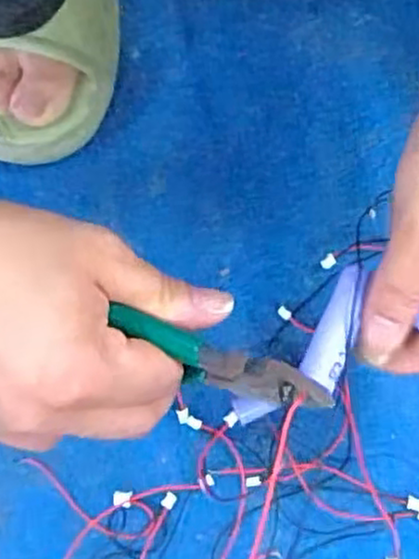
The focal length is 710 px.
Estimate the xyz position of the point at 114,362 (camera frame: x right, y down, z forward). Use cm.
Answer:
(-2.9, 2.6, 22.5)

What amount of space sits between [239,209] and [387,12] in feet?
0.50

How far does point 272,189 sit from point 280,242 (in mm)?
33

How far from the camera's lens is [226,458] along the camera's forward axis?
36.3 cm

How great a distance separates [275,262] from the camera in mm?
396

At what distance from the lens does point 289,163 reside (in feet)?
1.36

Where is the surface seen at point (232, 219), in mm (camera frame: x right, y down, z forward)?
(14, -34, 410)

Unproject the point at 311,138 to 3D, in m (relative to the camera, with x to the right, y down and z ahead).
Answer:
(0.060, -0.082, 0.416)

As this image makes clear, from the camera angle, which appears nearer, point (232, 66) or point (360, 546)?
point (360, 546)

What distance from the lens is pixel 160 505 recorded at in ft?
1.18

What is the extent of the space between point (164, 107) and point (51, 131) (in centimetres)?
6.9

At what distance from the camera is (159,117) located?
0.43m

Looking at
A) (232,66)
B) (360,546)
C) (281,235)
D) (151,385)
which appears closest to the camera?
(151,385)

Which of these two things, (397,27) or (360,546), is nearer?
(360,546)

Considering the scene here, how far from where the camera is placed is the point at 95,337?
225 millimetres

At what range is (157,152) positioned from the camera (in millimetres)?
426

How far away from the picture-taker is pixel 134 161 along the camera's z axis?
425 mm

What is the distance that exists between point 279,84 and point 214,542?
10.38 inches

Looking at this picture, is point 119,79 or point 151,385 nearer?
point 151,385

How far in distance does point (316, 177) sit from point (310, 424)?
0.461 feet

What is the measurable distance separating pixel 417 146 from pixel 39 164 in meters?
0.24

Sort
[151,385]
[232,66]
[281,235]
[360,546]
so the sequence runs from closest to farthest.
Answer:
[151,385]
[360,546]
[281,235]
[232,66]

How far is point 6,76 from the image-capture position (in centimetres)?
40.8
